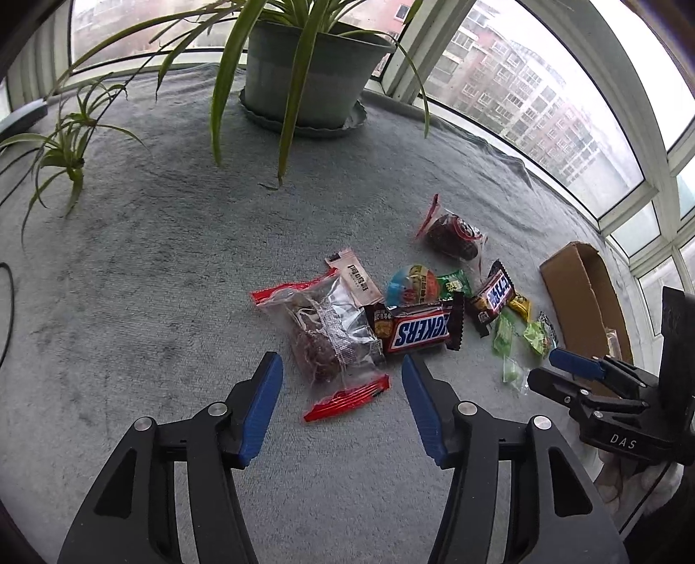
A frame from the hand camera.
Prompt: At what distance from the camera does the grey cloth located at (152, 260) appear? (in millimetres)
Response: 141 mm

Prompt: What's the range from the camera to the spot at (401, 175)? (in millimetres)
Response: 258 mm

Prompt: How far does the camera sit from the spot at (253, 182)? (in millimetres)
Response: 193 mm

